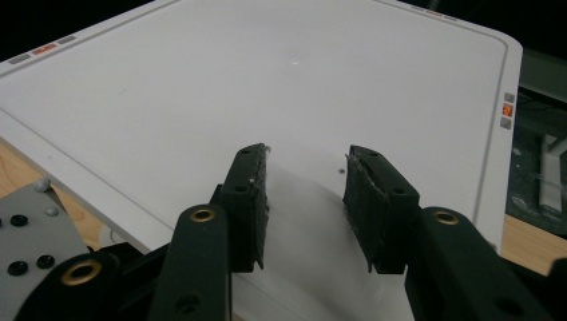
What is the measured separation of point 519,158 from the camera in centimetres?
121.5

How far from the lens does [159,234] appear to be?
0.368 ft

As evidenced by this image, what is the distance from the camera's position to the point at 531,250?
0.953 feet

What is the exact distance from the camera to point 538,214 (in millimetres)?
1035

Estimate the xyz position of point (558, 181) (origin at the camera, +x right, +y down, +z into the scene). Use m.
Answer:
(1.069, 0.082, 1.122)

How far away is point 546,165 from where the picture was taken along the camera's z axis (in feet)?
3.859

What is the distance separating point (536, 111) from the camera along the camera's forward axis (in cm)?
143.2

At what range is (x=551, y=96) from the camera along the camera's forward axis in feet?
4.150

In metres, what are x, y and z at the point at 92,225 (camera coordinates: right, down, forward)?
(-0.180, 0.062, 0.274)

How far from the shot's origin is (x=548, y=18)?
122.9 centimetres

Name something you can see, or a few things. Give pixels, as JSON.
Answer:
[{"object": "top panel", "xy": [268, 74]}]
